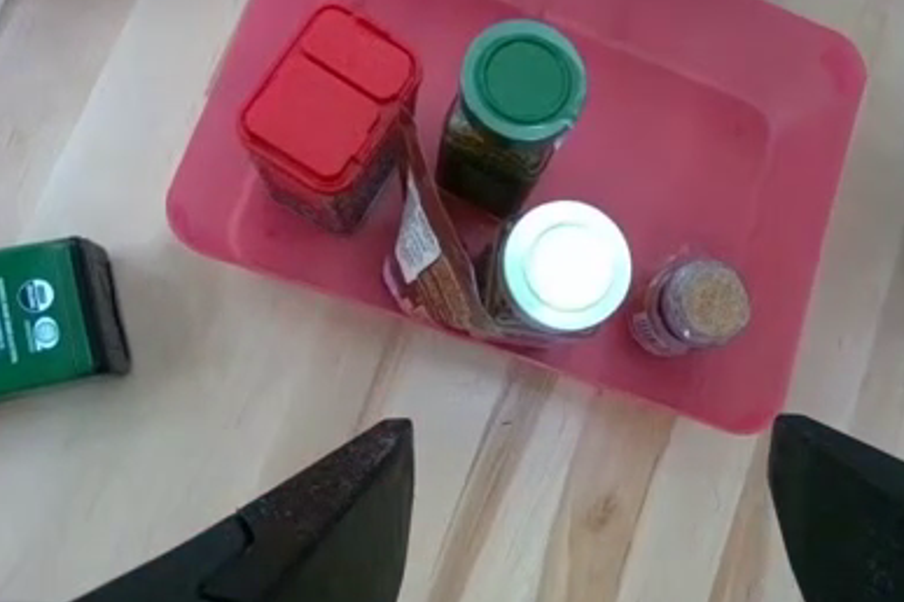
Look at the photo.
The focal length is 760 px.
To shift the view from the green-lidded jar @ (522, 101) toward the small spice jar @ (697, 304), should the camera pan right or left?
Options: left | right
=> right
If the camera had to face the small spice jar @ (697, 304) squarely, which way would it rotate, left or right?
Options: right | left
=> right
